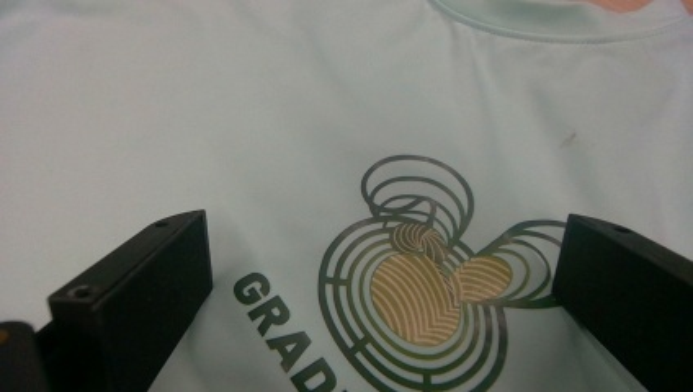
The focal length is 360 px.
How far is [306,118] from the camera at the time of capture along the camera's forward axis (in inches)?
4.74

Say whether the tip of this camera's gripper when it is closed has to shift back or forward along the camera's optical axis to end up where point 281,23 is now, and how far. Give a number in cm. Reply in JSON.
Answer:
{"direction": "forward", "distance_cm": 3.1}

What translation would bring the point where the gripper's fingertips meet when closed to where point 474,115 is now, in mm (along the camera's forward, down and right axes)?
(9, -34, 35)

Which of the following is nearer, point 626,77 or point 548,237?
point 548,237

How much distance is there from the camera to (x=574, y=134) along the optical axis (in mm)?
118

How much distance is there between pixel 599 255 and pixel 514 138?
0.06 m

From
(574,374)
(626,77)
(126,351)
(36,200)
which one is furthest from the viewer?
(626,77)

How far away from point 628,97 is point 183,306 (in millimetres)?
156

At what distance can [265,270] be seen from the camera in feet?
0.32

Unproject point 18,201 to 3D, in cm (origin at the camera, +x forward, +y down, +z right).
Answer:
(10.5, 0.2, -9.8)

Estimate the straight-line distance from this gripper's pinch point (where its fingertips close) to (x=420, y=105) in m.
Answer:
0.04

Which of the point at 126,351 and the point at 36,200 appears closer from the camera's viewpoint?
the point at 126,351

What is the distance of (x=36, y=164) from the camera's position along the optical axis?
0.366 ft

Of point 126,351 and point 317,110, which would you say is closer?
point 126,351

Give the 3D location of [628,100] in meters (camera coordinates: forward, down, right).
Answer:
(0.125, -0.034, 0.101)

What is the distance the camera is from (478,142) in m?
0.12

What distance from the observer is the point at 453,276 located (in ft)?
0.31

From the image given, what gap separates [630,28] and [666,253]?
0.13 metres

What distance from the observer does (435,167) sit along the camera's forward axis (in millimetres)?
111

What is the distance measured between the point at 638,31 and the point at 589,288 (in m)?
0.13

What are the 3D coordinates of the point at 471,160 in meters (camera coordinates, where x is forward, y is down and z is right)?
(0.113, -0.011, 0.040)

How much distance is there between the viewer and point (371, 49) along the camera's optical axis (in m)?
0.14

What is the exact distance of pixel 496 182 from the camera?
4.30 inches

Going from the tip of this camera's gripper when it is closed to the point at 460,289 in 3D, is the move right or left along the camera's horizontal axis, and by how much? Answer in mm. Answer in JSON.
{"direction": "right", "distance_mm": 21}

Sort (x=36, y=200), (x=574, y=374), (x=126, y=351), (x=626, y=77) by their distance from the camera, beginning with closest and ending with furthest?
(x=126, y=351), (x=574, y=374), (x=36, y=200), (x=626, y=77)

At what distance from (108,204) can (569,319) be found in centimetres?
13.2

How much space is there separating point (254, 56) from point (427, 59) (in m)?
0.07
